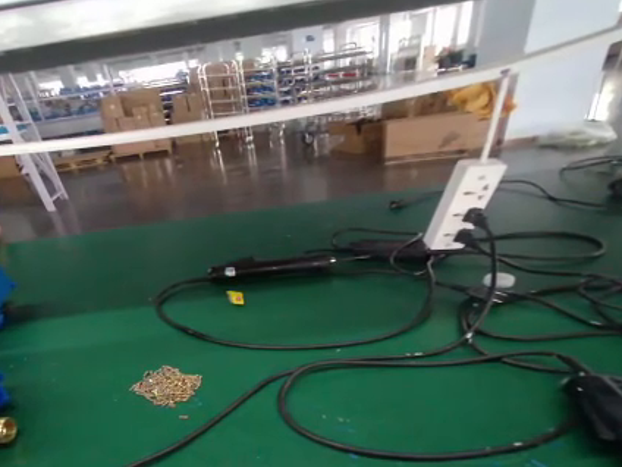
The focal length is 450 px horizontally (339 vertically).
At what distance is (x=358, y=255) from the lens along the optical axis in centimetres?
82.7

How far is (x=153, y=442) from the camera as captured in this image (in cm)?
38.2

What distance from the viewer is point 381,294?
0.702 m

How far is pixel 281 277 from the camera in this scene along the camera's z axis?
0.770m

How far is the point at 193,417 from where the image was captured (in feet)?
1.378

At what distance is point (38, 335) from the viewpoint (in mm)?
643

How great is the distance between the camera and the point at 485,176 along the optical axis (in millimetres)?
705

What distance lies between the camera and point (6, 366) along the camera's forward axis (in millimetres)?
533

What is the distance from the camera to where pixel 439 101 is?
5736 millimetres
